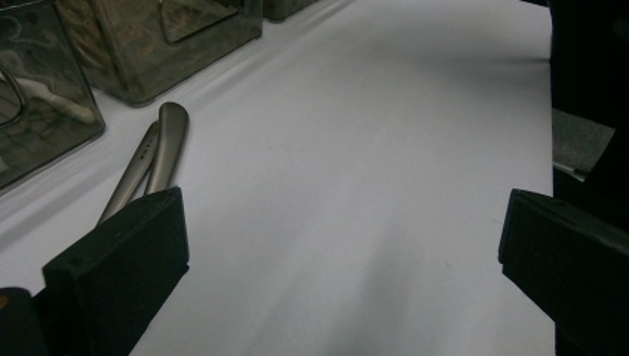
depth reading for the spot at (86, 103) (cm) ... 18.1
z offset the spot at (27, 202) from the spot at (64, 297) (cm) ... 10.9
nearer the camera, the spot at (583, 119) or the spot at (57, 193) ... spot at (57, 193)
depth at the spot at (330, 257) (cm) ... 16.0
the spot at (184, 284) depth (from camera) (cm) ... 14.2
